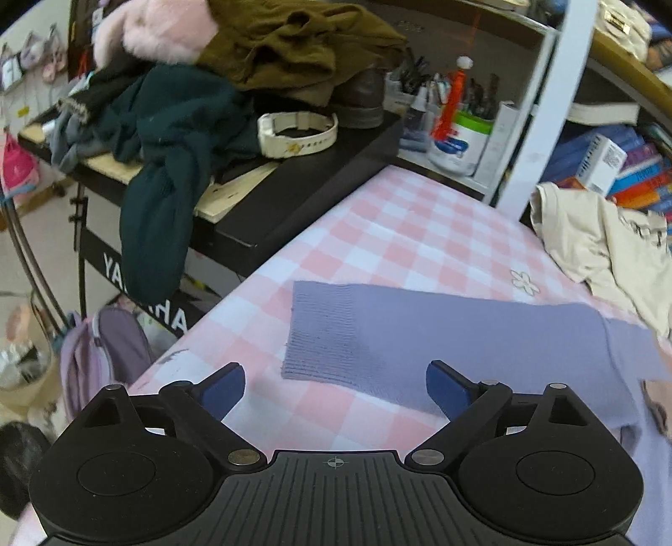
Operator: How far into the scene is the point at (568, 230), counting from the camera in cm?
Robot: 32.2 cm.
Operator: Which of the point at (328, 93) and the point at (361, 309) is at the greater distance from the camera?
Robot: The point at (328, 93).
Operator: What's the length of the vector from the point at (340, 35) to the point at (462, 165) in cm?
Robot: 27.5 cm.
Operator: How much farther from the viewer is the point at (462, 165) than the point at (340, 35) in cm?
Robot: 17.5 cm.
